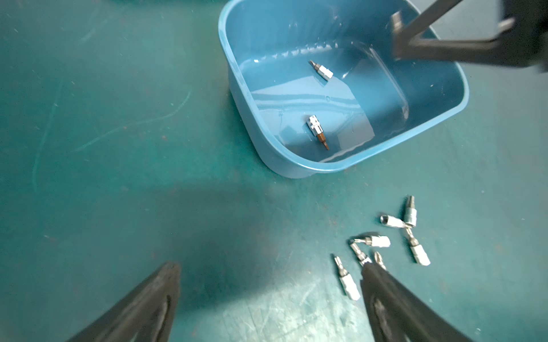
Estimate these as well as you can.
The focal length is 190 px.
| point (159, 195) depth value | 15.9 cm. |
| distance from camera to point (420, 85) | 23.4 cm. |
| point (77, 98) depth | 16.7 cm. |
